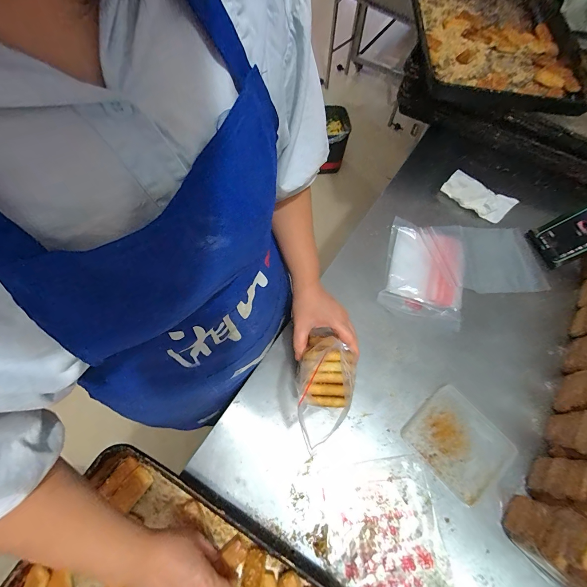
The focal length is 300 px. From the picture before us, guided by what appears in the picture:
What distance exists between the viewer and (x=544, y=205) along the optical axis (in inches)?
29.72

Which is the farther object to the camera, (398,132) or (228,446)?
(398,132)

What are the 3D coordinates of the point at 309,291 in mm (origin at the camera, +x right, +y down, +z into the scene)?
(25, -3, 460)

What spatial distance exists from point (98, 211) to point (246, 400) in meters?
0.431

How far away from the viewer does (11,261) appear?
139 millimetres

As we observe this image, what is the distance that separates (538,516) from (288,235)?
0.542m

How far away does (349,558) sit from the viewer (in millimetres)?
433

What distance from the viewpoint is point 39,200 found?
0.138m

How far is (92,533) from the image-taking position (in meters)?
0.302

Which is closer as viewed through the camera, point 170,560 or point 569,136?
point 170,560

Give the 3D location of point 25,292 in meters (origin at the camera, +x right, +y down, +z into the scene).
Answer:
(-0.134, 0.000, 0.149)

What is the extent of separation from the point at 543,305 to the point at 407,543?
520 mm

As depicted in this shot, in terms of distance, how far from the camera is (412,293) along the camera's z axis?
55.7cm

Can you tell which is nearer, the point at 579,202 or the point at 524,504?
the point at 524,504

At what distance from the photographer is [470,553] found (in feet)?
1.446

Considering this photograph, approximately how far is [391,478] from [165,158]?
53.6 centimetres

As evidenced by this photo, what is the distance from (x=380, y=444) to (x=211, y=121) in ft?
1.687

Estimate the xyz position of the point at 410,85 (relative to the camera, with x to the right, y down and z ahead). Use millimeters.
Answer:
(304, -541, 772)

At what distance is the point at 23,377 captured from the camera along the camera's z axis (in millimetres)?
179

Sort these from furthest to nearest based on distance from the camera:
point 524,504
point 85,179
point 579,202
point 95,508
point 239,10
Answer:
point 579,202 → point 524,504 → point 95,508 → point 239,10 → point 85,179

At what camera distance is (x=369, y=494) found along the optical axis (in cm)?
46.8

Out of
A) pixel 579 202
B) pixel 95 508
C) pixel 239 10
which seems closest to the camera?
pixel 239 10

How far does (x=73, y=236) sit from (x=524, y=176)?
3.182 feet
